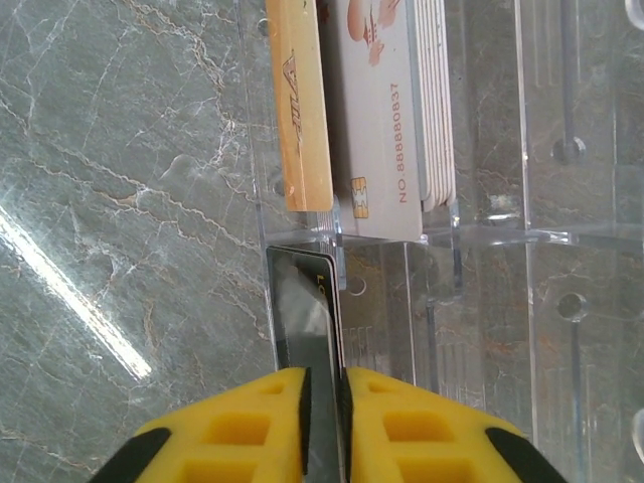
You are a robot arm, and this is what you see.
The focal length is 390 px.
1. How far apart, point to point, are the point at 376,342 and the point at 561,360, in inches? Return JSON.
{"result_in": 3}
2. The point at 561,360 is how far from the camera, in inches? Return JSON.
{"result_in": 7}
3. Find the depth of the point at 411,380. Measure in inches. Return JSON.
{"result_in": 7}
